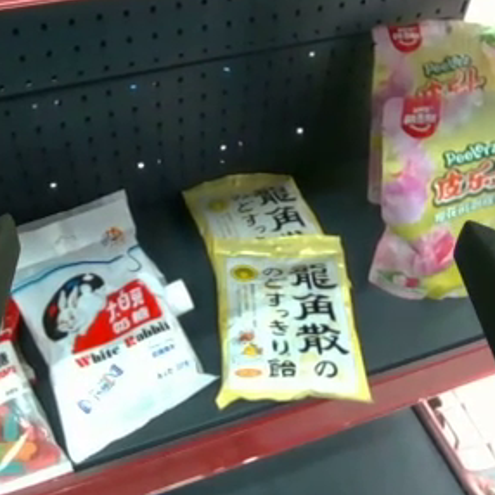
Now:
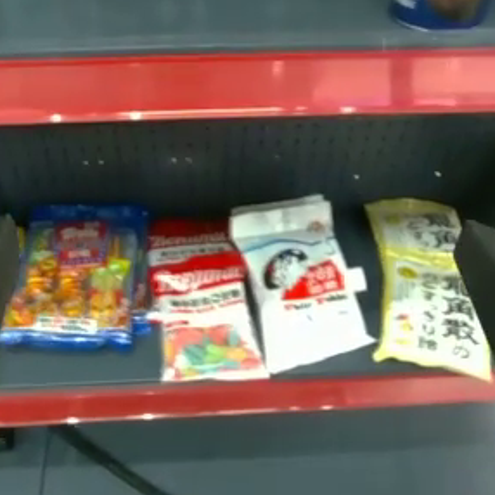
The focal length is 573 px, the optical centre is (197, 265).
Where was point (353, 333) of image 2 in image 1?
[183, 375]
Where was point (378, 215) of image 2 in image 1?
[199, 203]
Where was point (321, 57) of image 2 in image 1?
out of view
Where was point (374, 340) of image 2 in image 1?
[213, 378]
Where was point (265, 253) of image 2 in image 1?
[44, 288]
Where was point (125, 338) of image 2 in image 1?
out of view
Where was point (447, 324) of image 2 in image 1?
[303, 334]
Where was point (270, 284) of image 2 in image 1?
[55, 333]
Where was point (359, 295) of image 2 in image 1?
[183, 319]
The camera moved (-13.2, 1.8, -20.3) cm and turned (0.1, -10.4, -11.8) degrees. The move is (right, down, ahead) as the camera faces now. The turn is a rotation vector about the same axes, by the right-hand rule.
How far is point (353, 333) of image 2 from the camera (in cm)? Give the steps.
Match in image 1: (183, 375)
Lens distortion: small
Without the rotation = (183, 375) rotated by (-0.1, 10.4, 11.8) degrees = (264, 382)
Parallax in x = 264 − 353 = -89 px
Pixels from centre = 264 − 197 = 67 px
Depth = (focal length × move right − pixels from centre × move ahead) / parallax = (573 × (-13.2) − 67 × (-20.3)) / (-89) = (-7563.6 − (-1360.1)) / (-89) = -6203.5 / (-89) = 69.7 cm
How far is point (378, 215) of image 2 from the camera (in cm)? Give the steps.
Match in image 1: (199, 203)
Lens distortion: small
Without the rotation = (199, 203) rotated by (-0.1, 10.4, 11.8) degrees = (316, 215)
Parallax in x = 316 − 378 = -62 px
Pixels from centre = 316 − 197 = 119 px
Depth = (focal length × move right − pixels from centre × move ahead) / parallax = (573 × (-13.2) − 119 × (-20.3)) / (-62) = (-7563.6 − (-2415.7)) / (-62) = -5147.9 / (-62) = 83.0 cm
